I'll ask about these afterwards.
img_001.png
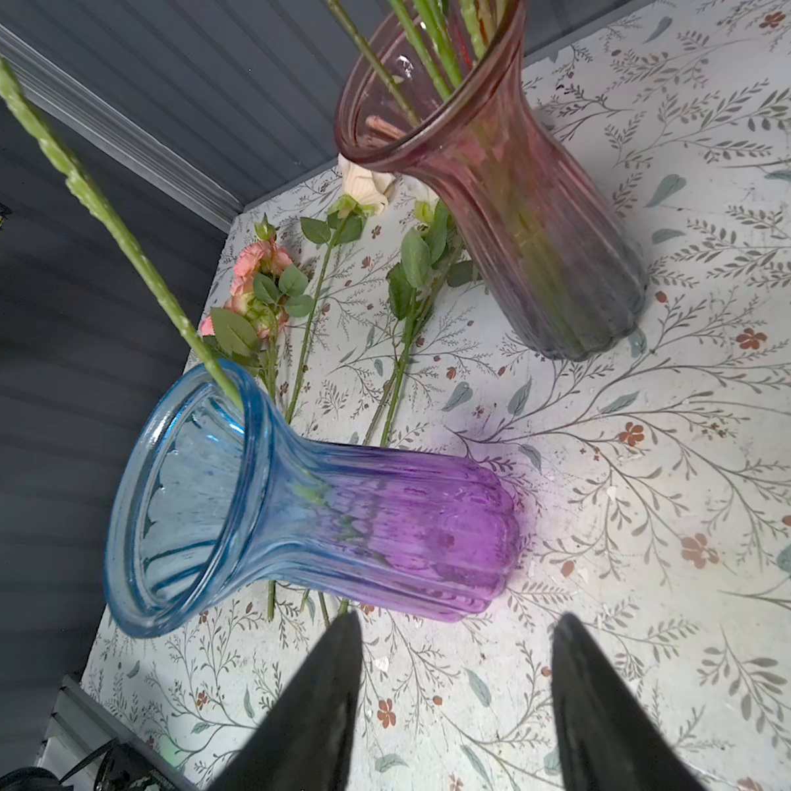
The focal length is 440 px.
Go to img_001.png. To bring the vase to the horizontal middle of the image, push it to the left.
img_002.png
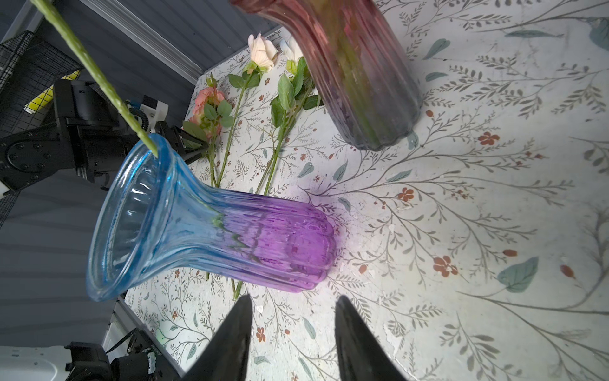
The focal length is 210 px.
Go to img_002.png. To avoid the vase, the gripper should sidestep right.
